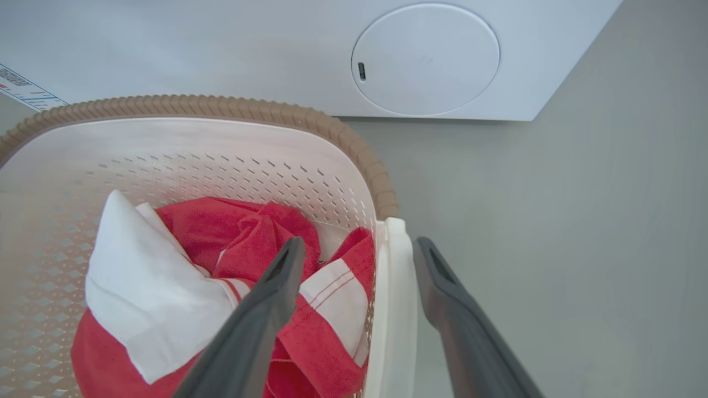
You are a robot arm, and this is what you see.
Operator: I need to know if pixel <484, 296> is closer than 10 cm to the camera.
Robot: nope
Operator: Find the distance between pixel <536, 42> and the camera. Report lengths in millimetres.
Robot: ~172 mm
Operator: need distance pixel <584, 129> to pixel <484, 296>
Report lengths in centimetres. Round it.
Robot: ~20 cm
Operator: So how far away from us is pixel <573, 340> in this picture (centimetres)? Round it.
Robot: ~22 cm
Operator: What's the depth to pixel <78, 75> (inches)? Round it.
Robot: ~10 in
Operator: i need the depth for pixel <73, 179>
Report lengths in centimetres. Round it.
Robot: ~19 cm
